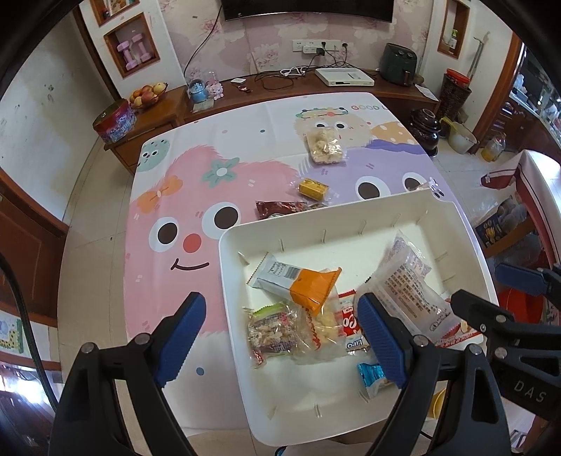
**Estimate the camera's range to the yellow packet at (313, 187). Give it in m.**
The yellow packet at (313, 187) sits about 0.326 m away.

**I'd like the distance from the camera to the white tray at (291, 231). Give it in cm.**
Roughly 26.2 cm.

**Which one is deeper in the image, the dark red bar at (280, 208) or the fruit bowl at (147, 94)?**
Looks like the fruit bowl.

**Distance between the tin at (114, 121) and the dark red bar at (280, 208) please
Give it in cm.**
The distance is about 107.7 cm.

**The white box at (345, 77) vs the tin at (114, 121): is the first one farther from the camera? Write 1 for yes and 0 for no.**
1

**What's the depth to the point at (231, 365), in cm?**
25.1 cm.

